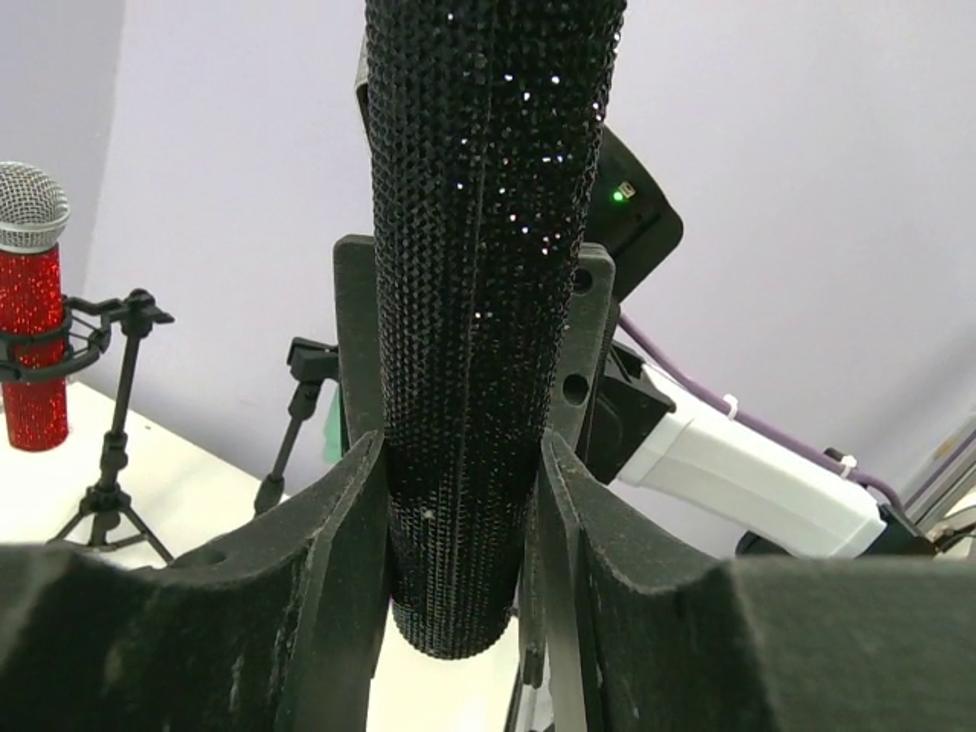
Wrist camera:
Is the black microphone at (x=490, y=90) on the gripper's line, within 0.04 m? no
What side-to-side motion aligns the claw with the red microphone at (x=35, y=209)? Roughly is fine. left 0.28 m
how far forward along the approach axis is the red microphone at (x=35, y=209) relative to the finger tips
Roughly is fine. around 0.24 m
